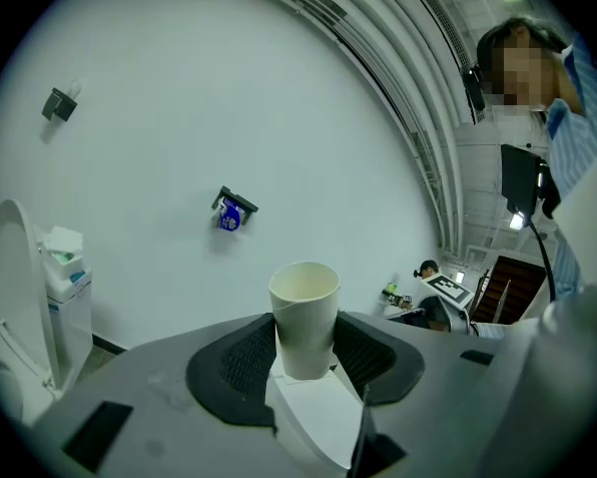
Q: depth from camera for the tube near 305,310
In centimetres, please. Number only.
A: 7.5
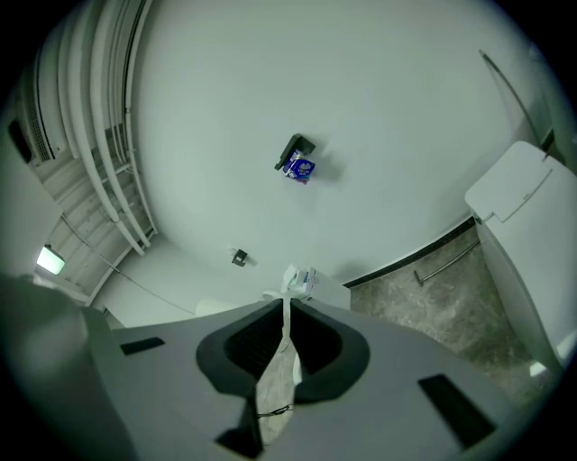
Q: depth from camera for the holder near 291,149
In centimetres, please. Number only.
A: 51.0
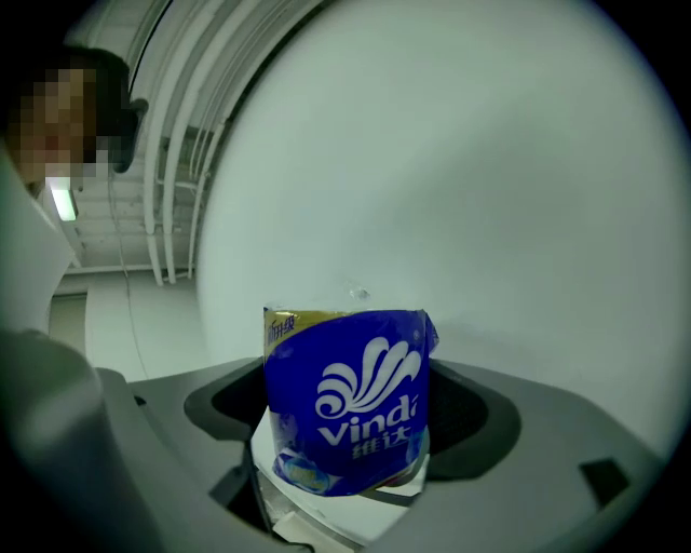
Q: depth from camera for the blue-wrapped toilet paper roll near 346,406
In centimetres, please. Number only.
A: 6.7
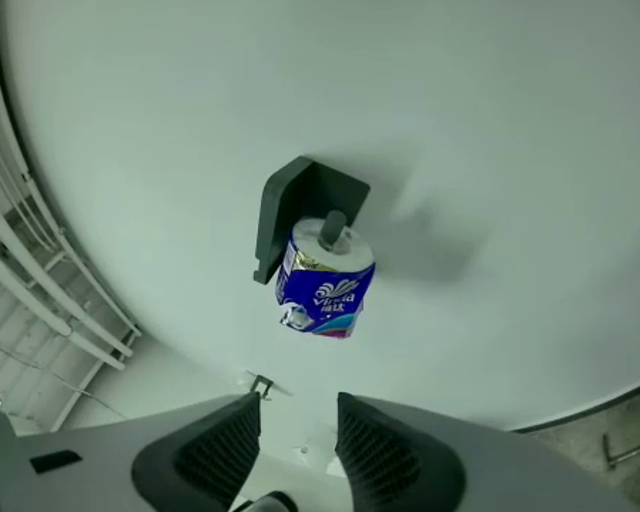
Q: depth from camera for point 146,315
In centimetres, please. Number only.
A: 131.2
